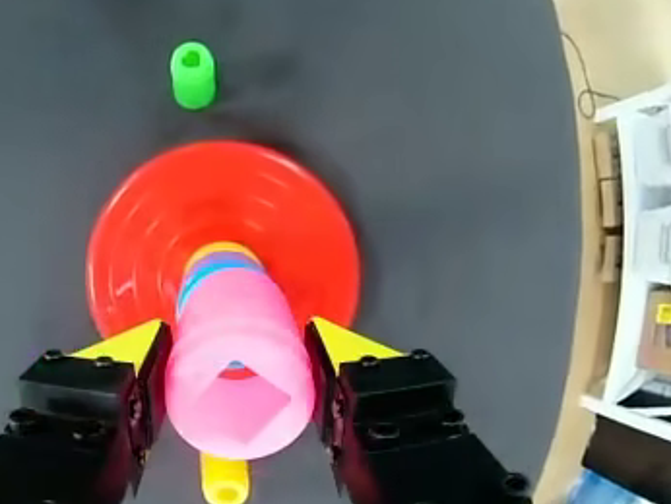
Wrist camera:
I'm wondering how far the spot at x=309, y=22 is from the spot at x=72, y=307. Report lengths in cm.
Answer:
26
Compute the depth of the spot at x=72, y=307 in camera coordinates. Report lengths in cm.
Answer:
23
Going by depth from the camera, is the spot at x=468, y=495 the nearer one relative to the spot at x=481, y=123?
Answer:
yes
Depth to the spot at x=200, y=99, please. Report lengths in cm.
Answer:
23
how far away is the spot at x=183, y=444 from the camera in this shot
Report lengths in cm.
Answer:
26
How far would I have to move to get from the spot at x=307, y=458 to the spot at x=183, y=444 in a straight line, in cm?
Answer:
9
